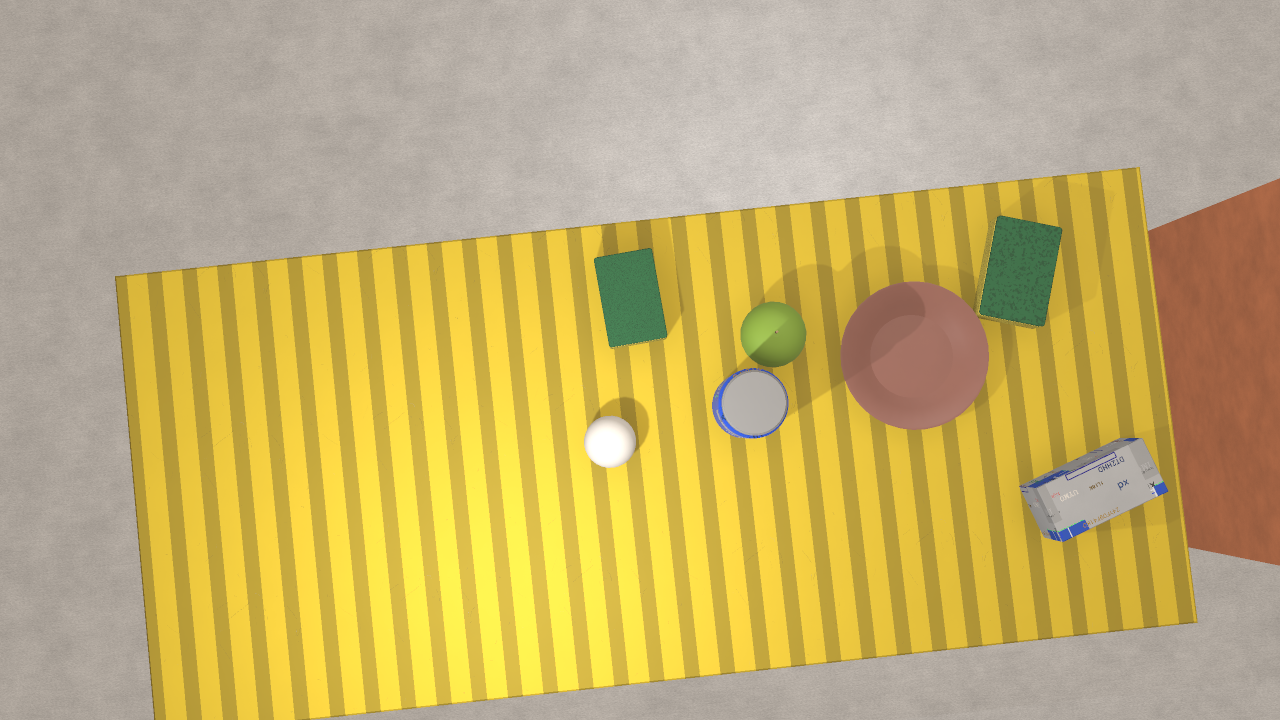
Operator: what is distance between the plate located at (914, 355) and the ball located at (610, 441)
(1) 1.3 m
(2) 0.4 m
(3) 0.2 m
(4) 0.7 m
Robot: (2)
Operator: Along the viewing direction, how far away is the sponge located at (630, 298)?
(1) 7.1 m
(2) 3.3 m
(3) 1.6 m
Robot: (3)
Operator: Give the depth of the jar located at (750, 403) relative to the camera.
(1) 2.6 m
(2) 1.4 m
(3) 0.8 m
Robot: (2)
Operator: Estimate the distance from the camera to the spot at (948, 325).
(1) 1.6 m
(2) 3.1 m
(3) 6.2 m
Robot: (1)
